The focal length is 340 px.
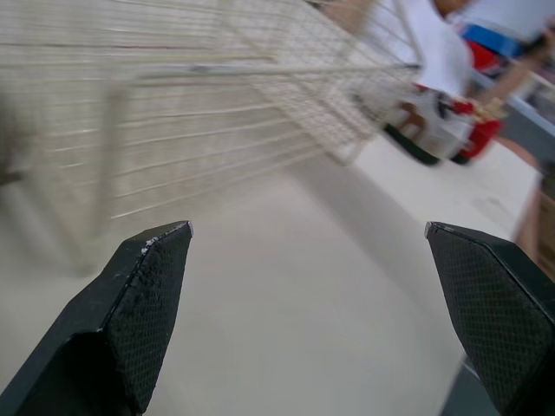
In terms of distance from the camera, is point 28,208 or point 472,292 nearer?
point 472,292

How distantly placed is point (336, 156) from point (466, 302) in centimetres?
29.2

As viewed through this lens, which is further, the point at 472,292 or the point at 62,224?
the point at 62,224

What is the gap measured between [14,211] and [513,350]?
225 mm

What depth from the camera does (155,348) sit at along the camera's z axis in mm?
72

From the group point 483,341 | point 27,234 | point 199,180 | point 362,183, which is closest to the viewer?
point 483,341

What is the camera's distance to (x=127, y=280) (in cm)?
6.4

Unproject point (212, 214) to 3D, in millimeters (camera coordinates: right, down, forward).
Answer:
(-46, 7, 235)

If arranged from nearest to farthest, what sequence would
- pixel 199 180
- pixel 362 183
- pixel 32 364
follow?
pixel 32 364, pixel 199 180, pixel 362 183

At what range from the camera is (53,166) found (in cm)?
21.3

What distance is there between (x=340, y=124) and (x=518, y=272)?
32.1cm

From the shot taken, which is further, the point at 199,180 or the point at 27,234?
the point at 199,180

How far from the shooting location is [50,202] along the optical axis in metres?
0.197

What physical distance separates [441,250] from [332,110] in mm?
309

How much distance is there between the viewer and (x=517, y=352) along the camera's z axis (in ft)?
0.208

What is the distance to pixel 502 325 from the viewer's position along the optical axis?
68mm

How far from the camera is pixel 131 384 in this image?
0.206 ft

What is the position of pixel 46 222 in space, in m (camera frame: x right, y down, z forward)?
(-0.128, 0.010, 0.187)

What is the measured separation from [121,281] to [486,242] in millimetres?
77

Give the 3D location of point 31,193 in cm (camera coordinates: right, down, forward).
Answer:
(-14.3, -0.6, 19.6)

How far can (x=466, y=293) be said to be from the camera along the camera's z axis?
0.081 m

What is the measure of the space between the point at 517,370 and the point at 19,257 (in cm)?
20.3

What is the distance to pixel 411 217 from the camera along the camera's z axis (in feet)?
1.104
